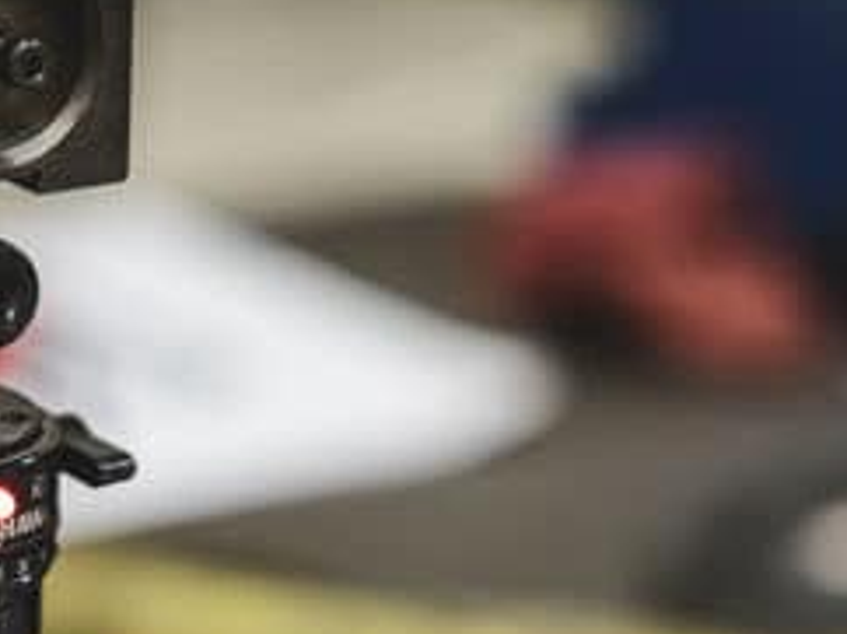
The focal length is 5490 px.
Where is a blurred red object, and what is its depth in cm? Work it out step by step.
Pixel: (663, 257)
Endpoints: (502, 204), (831, 327)
Apparent size = sqrt((831 - 502)^2 + (327 - 204)^2) = 351 px
Physical size: about 15.0 cm
Distance = focal length * physical size / apparent size = 5490 * 15.0 / 351 = 234.6 cm
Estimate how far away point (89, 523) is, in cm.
210.4
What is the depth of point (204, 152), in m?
2.621
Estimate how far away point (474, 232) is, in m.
2.502
